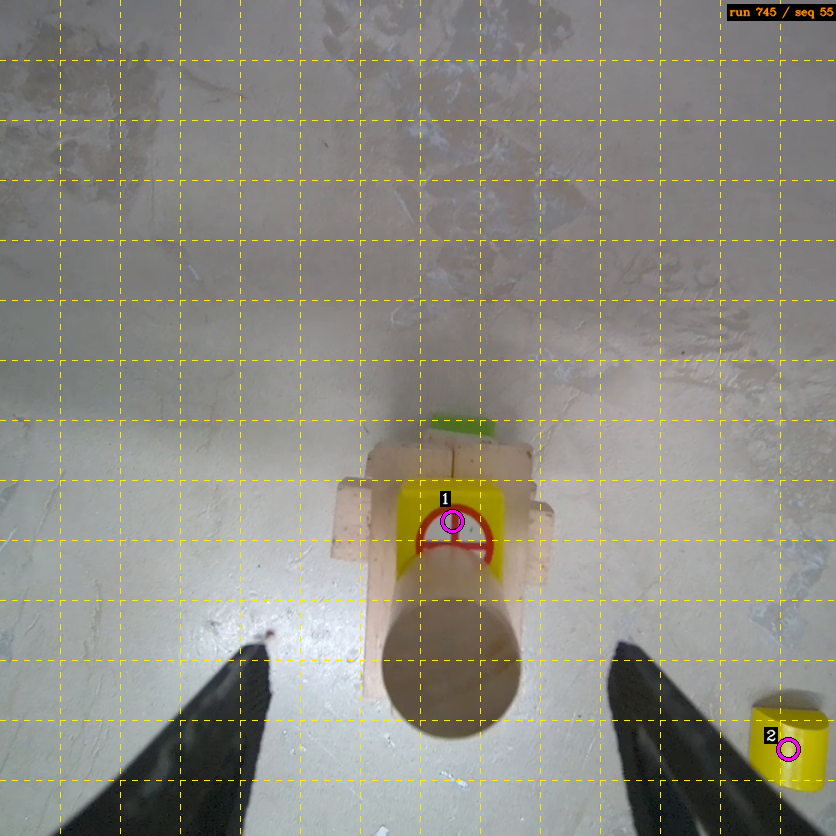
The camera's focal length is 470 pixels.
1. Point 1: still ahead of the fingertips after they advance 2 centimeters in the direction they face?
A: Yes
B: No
A
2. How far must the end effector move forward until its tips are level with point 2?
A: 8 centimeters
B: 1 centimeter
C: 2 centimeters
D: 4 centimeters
A
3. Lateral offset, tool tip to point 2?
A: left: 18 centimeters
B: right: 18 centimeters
B
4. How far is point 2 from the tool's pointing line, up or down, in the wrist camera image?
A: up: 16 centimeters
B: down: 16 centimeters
B
